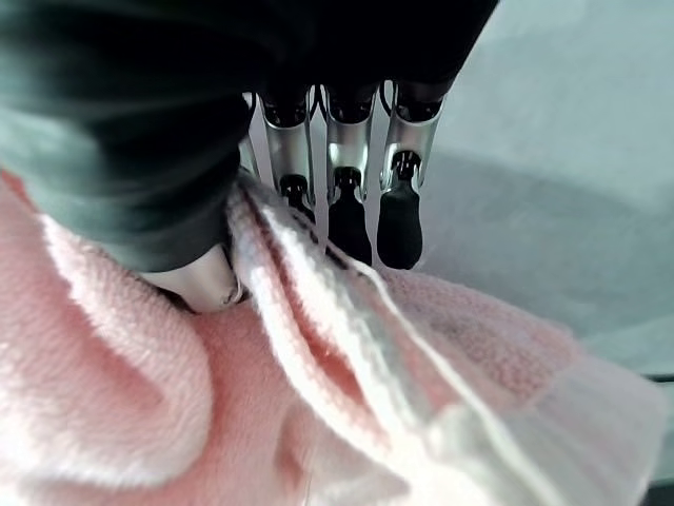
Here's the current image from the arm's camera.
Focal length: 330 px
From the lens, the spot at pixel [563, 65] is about seventeen centimetres away.
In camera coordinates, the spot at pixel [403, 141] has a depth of thirteen centimetres.
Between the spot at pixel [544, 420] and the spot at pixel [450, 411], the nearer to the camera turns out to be the spot at pixel [450, 411].
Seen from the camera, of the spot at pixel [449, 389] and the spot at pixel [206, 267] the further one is the spot at pixel [449, 389].
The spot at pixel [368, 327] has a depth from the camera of ten centimetres.
